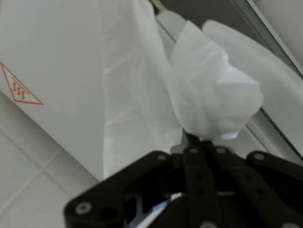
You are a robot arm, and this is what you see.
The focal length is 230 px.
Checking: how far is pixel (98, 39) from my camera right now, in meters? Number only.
0.168
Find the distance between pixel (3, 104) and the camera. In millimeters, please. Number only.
287
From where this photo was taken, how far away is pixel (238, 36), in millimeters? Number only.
132
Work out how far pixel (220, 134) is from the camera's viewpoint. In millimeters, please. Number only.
147
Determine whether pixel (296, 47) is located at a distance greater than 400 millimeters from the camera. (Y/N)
N
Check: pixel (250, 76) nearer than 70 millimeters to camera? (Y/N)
N
